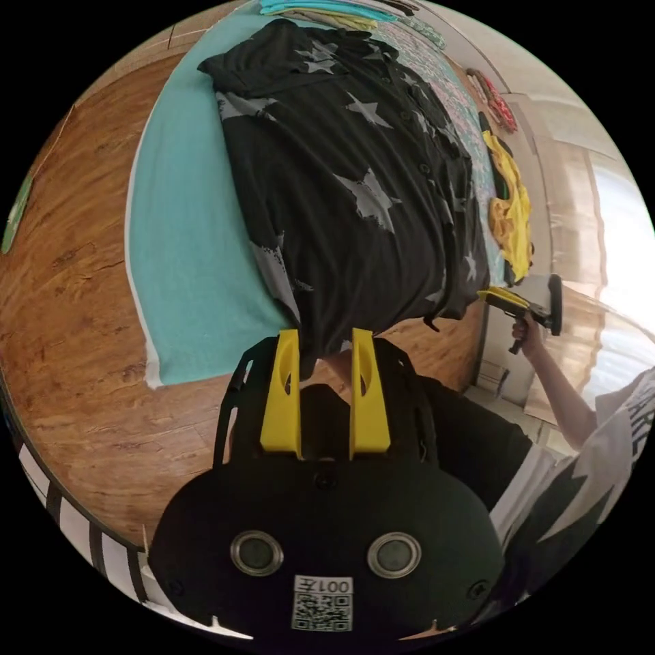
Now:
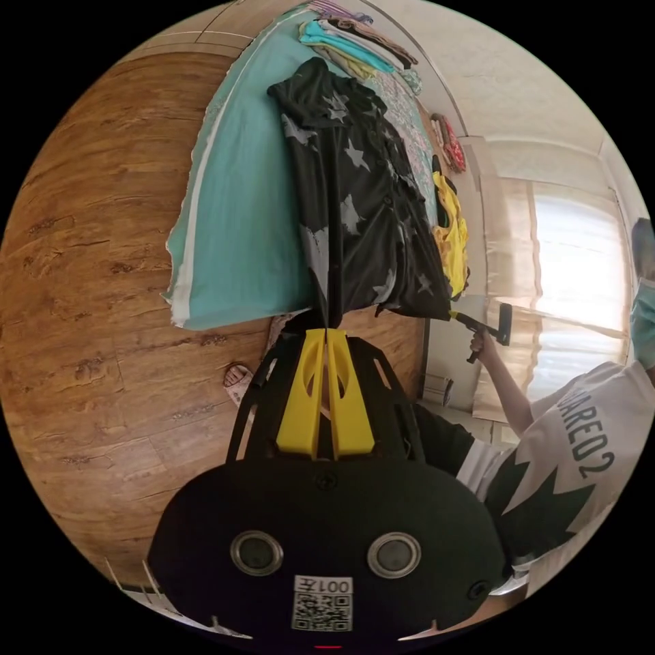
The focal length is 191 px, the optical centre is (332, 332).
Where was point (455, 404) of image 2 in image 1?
[508, 396]
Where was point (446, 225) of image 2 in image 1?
[506, 197]
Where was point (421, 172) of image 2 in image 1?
[468, 132]
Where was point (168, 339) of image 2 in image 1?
hidden
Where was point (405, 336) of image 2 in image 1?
[462, 319]
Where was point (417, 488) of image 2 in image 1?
on the gripper
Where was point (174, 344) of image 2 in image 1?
hidden
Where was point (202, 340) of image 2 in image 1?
hidden
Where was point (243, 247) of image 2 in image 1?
[189, 314]
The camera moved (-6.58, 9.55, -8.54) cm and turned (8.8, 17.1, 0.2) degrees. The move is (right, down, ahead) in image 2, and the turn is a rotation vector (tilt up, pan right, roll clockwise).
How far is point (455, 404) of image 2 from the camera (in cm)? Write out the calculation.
Same point in image 1: (508, 396)
Lens distortion: too large to triangulate
Depth: about 232.4 cm
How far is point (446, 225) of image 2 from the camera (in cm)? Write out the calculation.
Same point in image 1: (506, 197)
Lens distortion: too large to triangulate
Depth: about 79.8 cm
